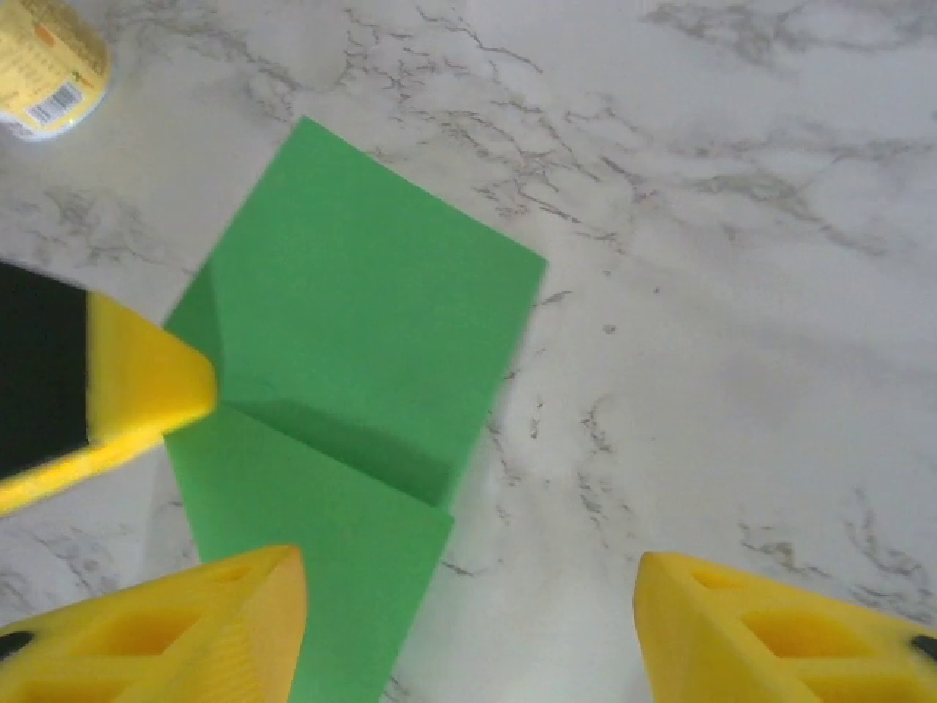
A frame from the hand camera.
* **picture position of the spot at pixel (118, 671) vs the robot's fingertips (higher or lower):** lower
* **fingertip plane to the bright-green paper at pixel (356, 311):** 9.8 centimetres
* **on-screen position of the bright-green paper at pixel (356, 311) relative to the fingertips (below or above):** above
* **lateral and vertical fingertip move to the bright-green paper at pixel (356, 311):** left by 3.6 centimetres, then up by 1.0 centimetres
